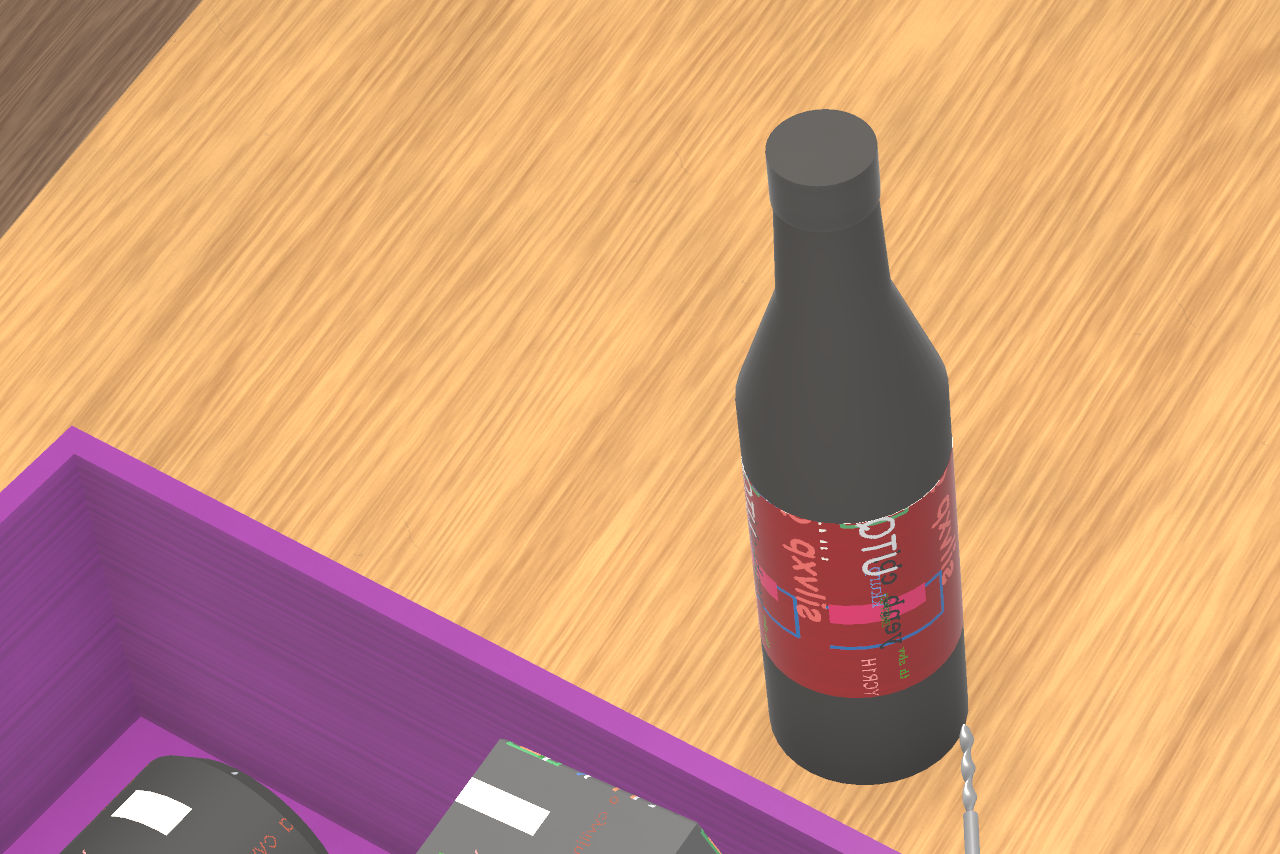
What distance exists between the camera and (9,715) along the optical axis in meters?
1.414

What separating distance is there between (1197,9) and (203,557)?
456 mm

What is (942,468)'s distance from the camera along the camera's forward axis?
1.357m

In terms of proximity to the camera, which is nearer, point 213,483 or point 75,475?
point 75,475

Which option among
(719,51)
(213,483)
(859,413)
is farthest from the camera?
(719,51)

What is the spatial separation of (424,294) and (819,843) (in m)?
0.379

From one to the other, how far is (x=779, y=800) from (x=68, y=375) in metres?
0.395

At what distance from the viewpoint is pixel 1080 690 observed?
1451 millimetres

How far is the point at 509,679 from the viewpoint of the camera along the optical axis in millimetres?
1315

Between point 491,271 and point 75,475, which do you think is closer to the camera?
point 75,475

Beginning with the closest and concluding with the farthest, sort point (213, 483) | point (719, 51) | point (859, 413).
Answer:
point (859, 413), point (213, 483), point (719, 51)

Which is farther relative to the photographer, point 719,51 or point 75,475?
point 719,51

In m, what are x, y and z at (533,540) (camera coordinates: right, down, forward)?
(-0.033, 0.036, 1.513)

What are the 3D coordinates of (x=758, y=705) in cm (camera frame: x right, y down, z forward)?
(3.6, 8.4, 145.8)

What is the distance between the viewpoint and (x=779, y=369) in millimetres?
1328

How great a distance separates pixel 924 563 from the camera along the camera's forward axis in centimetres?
137.3

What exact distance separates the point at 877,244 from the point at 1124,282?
0.281 m

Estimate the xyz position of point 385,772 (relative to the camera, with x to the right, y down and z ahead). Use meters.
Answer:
(-0.073, 0.100, 1.396)

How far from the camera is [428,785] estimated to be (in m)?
1.384

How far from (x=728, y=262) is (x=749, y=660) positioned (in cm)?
17.4

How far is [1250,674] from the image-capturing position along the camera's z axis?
144.9cm

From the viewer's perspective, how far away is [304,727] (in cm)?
140.9

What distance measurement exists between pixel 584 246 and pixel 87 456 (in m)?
0.265
